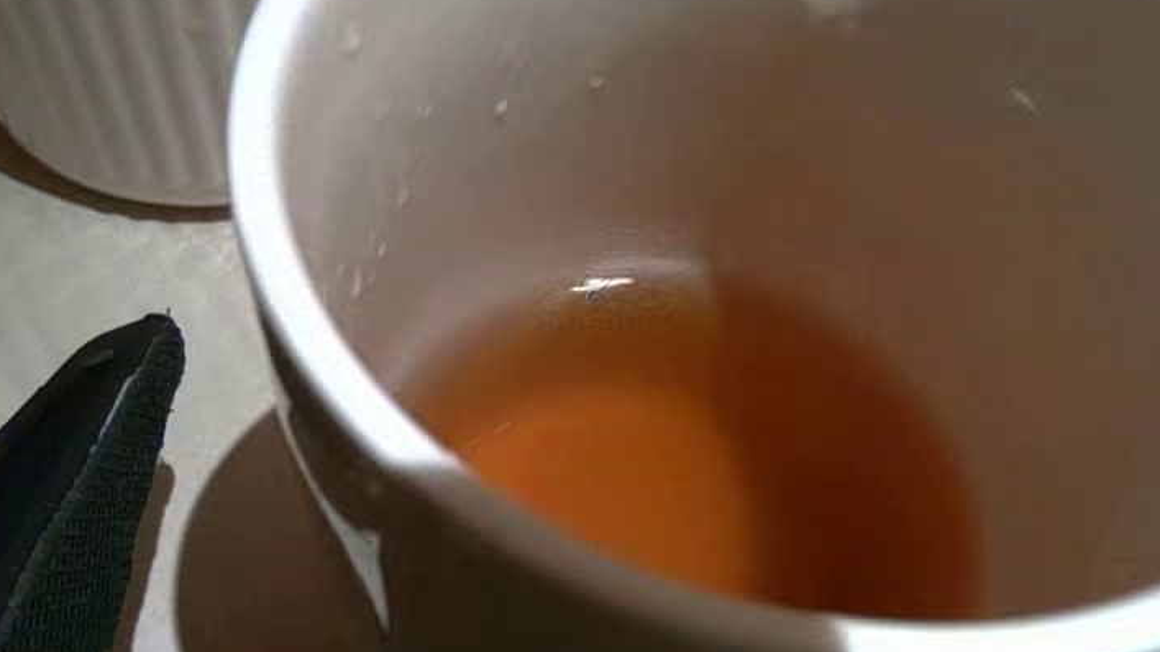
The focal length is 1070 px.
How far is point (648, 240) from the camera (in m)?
0.132
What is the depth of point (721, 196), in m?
0.126
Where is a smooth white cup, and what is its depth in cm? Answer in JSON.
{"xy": [812, 45], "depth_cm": 10.8}
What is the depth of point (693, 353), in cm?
13.6
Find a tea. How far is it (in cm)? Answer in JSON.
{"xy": [658, 406], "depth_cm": 13.8}
